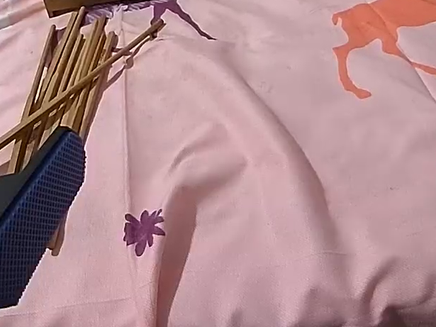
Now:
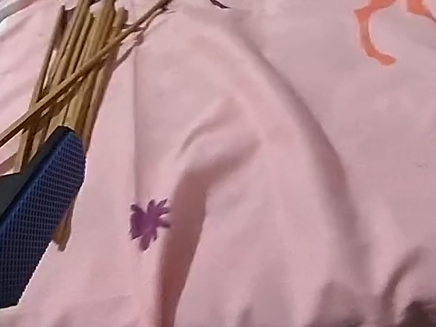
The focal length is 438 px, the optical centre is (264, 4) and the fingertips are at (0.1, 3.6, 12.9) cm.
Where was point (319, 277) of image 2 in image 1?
[304, 283]
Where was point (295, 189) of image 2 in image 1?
[280, 205]
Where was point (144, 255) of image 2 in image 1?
[140, 260]
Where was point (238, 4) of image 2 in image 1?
[224, 36]
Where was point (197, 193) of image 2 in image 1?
[188, 206]
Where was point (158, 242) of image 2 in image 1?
[153, 248]
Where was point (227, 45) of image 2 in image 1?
[214, 73]
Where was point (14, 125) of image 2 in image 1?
[6, 135]
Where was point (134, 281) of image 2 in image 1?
[129, 285]
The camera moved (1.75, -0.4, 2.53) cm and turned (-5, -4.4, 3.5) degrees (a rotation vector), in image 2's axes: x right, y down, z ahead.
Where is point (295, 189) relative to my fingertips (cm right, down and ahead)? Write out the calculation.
In image 1: (280, 205)
Lens distortion: too large to triangulate
Depth by eye ≈ 22.2 cm
Right of the camera ≈ 1.7 cm
Down from the camera ≈ 10.0 cm
From the fingertips = (right, down, depth) - fingertips = (1.7, 10.0, 22.2) - (0.1, 3.6, 12.9) = (1.6, 6.4, 9.3) cm
Between the fingers? no
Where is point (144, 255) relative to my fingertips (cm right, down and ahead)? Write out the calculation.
In image 1: (140, 260)
Lens distortion: noticeable, but triangulation still works here
With the camera's turn undone = (140, 260) rotated by (5, 4.4, -3.5) degrees = (194, 213)
Shift in x = 194 - 144 = 50 px
Pixels from centre = 194 - 264 = -70 px
Depth = (focal length · move right - pixels from centre · move ahead) / shift = (438 · 1.75 - (-70) · 2.53) / 50 = (766.5 - (-177.1)) / 50 = 943.6 / 50 = 18.9 cm
Right of the camera ≈ -6.1 cm
Down from the camera ≈ 12.8 cm
From the fingertips = (right, down, depth) - fingertips = (-6.1, 12.8, 18.9) - (0.1, 3.6, 12.9) = (-6.2, 9.2, 6.0) cm
Between the fingers? no
